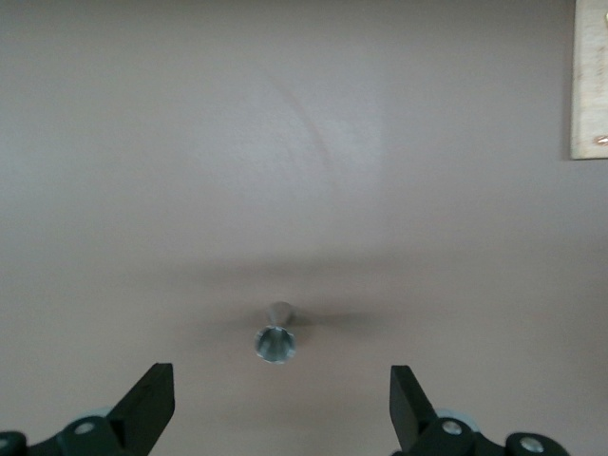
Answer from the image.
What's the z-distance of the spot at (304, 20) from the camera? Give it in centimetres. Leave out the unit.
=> 50.9
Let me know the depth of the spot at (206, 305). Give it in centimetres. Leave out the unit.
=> 55.8
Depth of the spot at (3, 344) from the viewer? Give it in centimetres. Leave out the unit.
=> 56.2
